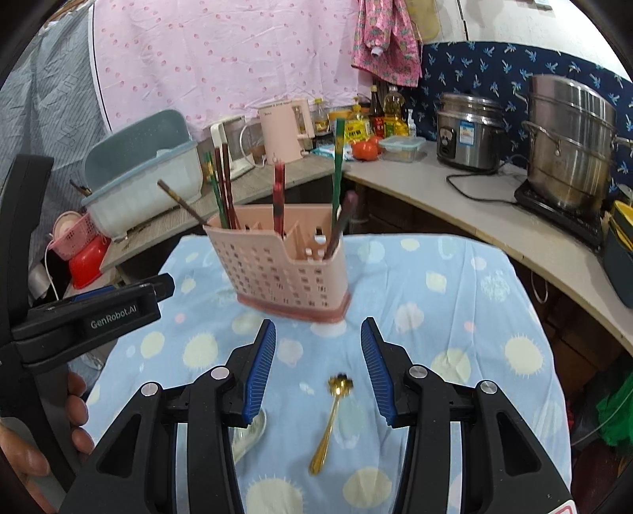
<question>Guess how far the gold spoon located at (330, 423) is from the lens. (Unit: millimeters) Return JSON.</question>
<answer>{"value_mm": 223}</answer>
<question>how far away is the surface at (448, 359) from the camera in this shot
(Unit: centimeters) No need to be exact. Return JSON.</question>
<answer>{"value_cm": 25}</answer>
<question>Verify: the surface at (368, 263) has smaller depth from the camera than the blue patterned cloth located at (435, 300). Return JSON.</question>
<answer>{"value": false}</answer>
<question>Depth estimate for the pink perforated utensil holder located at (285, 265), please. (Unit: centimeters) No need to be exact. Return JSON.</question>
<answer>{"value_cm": 28}</answer>
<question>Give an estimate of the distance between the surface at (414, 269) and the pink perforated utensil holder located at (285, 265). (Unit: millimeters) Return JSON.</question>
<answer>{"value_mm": 209}</answer>
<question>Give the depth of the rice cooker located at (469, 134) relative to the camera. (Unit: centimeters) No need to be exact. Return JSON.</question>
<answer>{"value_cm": 57}</answer>
